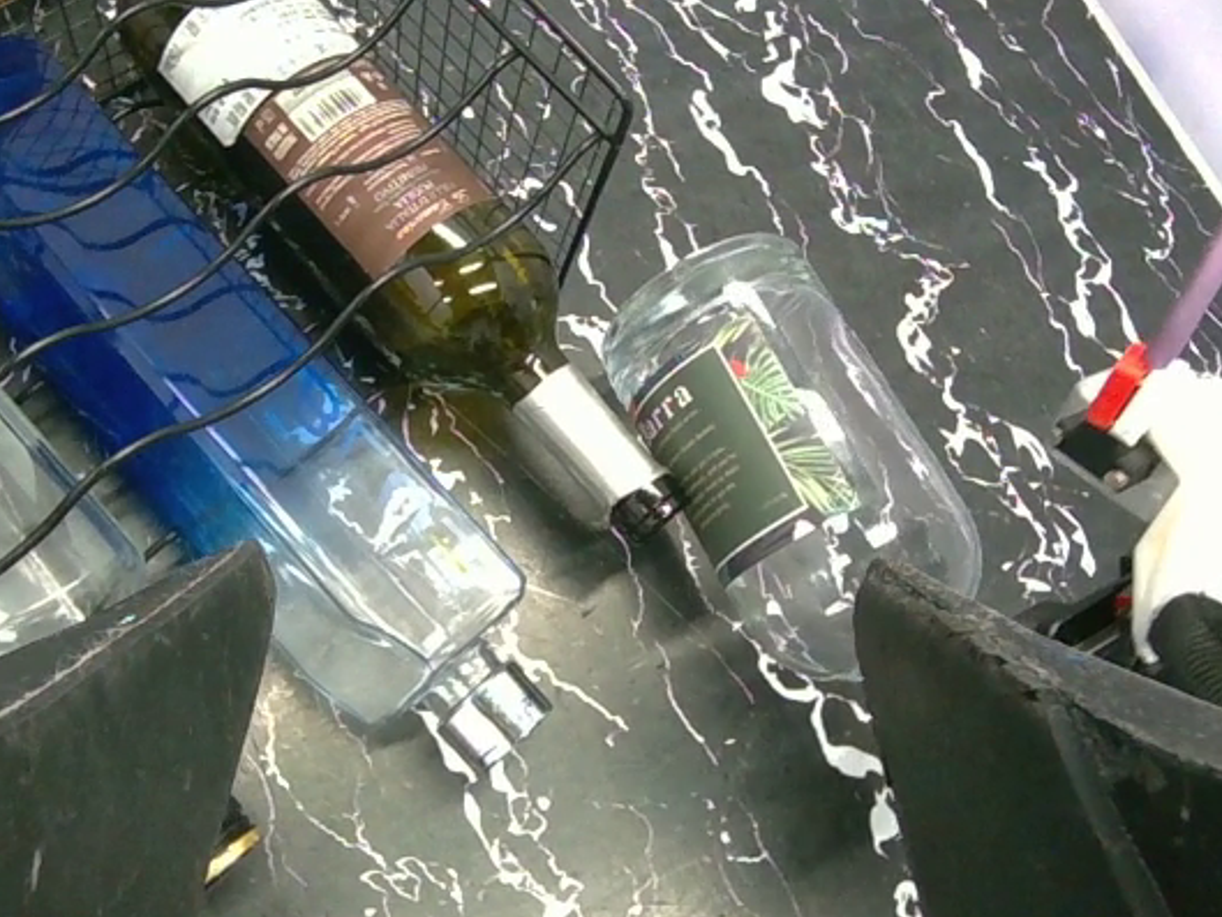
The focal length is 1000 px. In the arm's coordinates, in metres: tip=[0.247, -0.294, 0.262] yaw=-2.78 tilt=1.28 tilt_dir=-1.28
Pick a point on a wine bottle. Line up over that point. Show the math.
Wine bottle: at (463, 319)
Spot straight below the gripper: (397, 749)
Gap right in the image ≈ 0.007 m
Gap up in the image ≈ 0.144 m
Image right, in the arm's axes = (cos(yaw), sin(yaw)) = (cos(-2.78), sin(-2.78)) = (-0.935, -0.354)
Image up, in the arm's axes = (-sin(yaw), cos(yaw)) = (0.354, -0.935)
Move = gap right × image right + gap up × image up = 0.007 × (-0.935, -0.354) + 0.144 × (0.354, -0.935) = (0.044, -0.137) m
Target = tip + move = (0.247, -0.294) + (0.044, -0.137) = (0.291, -0.431) m
Distance to move = √(0.044² + (-0.137)²) = 0.144 m
Lined up before moving (within 0.02 m)? 0.144 ≥ 0.02, so no
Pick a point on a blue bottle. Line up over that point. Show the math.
Blue bottle: at (292, 476)
Spot straight below the gripper: (397, 749)
Gap right in the image ≈ -0.046 m
Gap up in the image ≈ 0.074 m
Image right, in the arm's axes = (cos(yaw), sin(yaw)) = (cos(-2.78), sin(-2.78)) = (-0.935, -0.354)
Image up, in the arm's axes = (-sin(yaw), cos(yaw)) = (0.354, -0.935)
Move = gap right × image right + gap up × image up = -0.046 × (-0.935, -0.354) + 0.074 × (0.354, -0.935) = (0.069, -0.053) m
Target = tip + move = (0.247, -0.294) + (0.069, -0.053) = (0.316, -0.347) m
Distance to move = √(0.069² + (-0.053)²) = 0.087 m
Lined up before moving (within 0.02 m)? 0.087 ≥ 0.02, so no
